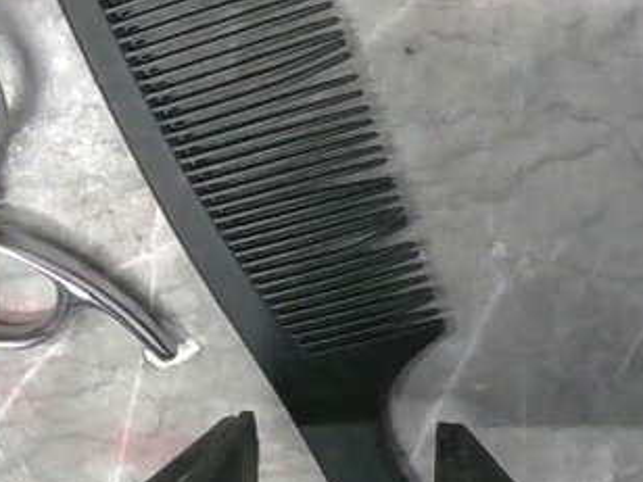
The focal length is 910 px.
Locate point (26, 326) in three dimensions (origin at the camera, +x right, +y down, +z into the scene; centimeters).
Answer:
(-5.1, 1.5, 16.1)

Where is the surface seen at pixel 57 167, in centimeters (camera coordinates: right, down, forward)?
(-4.1, -1.1, 14.5)

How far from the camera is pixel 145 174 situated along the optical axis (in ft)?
0.468

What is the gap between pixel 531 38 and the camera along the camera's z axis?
0.403 feet

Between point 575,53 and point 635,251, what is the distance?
32 millimetres

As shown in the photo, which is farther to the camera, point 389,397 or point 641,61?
point 389,397

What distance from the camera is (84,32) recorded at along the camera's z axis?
133 millimetres

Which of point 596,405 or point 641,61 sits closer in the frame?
point 641,61

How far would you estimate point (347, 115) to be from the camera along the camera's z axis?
13.2cm

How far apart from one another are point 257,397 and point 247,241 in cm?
3.1

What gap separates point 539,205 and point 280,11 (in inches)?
1.82

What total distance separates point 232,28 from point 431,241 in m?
0.042

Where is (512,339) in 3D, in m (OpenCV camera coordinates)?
(0.031, 0.016, 0.145)

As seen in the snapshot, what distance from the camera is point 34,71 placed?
13.8 cm

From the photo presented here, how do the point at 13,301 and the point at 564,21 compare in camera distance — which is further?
the point at 13,301

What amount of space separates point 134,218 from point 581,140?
70mm

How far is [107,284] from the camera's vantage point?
0.154 m

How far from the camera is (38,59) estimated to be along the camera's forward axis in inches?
5.38

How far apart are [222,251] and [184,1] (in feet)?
0.128

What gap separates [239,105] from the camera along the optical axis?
134mm

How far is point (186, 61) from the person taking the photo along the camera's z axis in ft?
0.436
